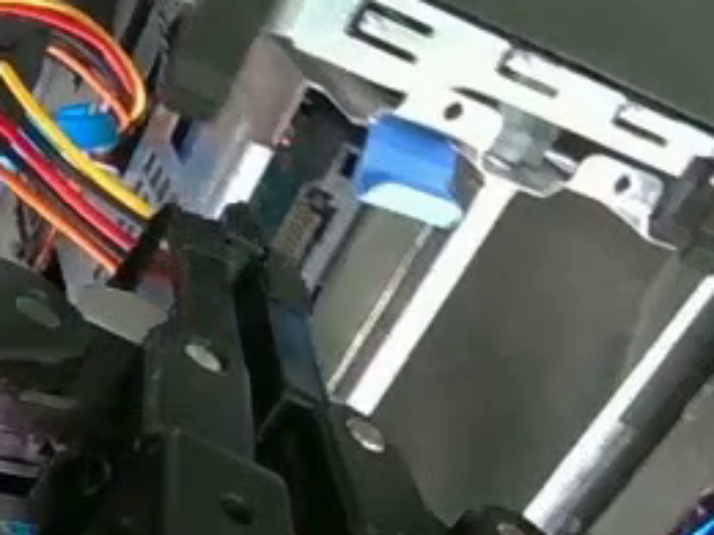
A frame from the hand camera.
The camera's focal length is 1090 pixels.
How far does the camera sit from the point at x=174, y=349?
114 mm
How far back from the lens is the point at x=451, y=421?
271 mm
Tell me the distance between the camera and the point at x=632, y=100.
170 mm
